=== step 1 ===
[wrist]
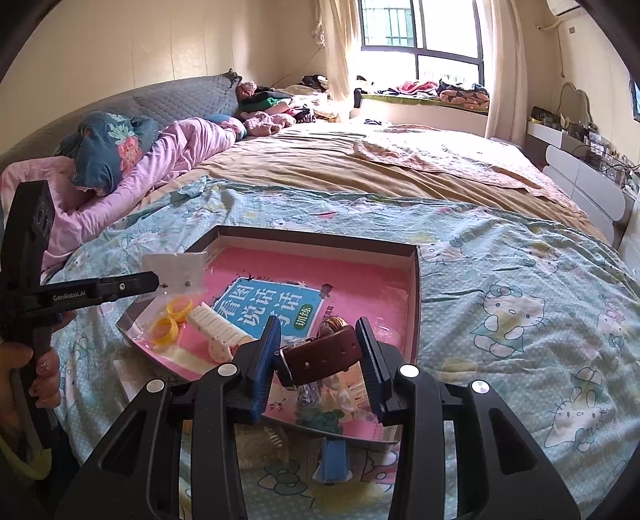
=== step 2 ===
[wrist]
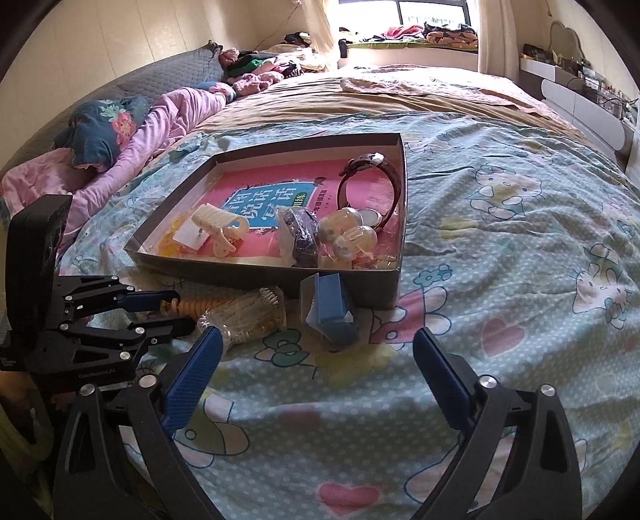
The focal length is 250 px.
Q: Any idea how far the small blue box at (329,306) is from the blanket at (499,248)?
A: ~15.3 cm
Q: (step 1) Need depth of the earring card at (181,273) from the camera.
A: ~20.4 cm
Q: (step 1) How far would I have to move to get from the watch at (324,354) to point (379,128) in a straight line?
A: ~141.0 cm
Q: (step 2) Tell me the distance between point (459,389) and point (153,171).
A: ~79.9 cm
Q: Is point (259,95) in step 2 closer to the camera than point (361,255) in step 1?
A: Nope
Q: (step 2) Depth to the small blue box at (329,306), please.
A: ~13.1 cm
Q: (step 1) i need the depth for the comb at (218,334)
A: ~19.9 cm
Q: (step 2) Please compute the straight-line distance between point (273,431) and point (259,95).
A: ~150.9 cm
